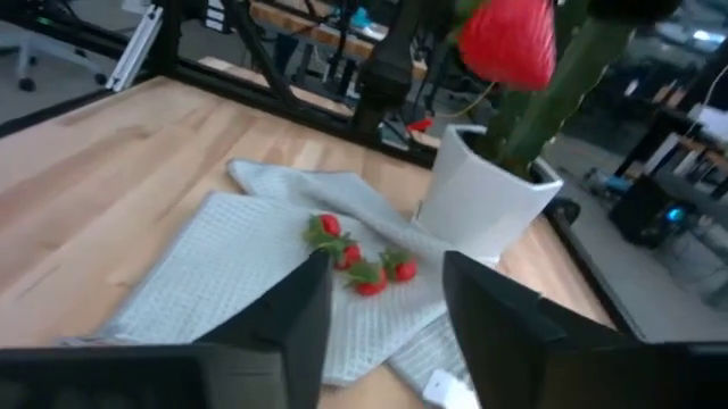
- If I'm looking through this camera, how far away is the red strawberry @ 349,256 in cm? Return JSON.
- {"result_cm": 36.6}
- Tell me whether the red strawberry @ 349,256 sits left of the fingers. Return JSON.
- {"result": true}
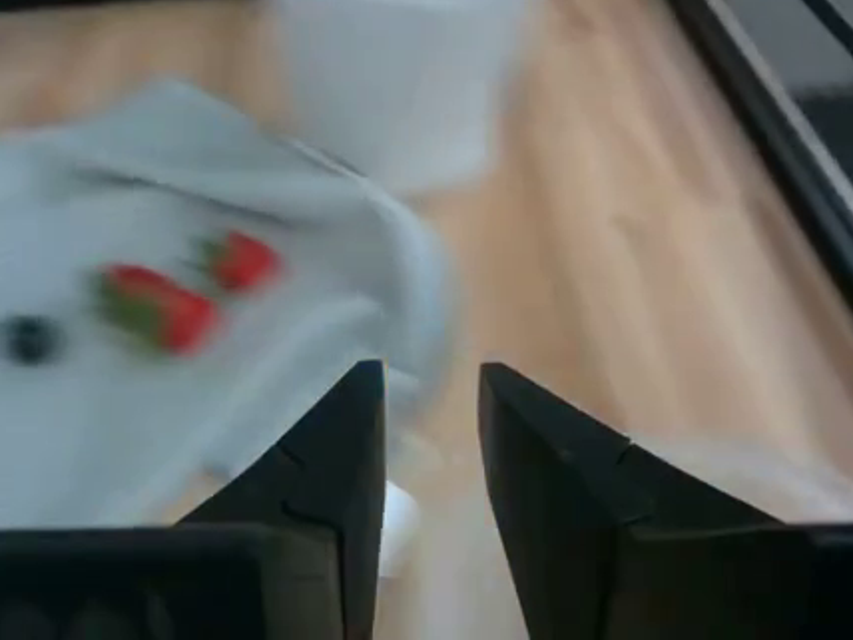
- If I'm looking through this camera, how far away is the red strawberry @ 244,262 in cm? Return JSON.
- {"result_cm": 33.3}
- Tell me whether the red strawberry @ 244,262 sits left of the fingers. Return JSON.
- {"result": true}
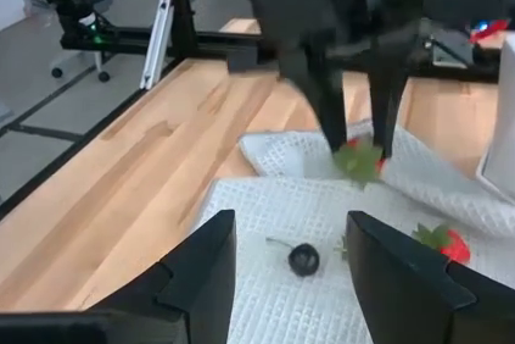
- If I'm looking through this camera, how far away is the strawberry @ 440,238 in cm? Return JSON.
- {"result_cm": 30.4}
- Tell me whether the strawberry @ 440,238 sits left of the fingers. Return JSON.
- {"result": false}
